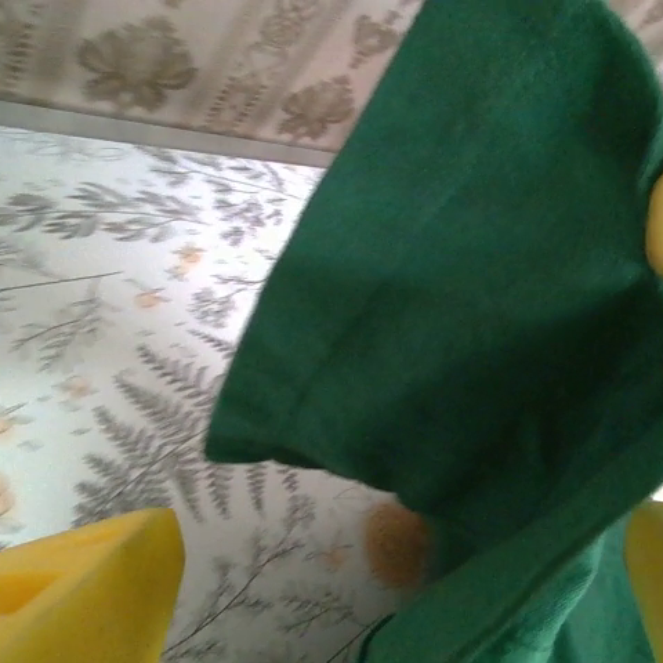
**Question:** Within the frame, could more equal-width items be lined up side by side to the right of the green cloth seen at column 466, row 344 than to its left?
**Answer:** no

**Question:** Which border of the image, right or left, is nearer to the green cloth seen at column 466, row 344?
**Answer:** right

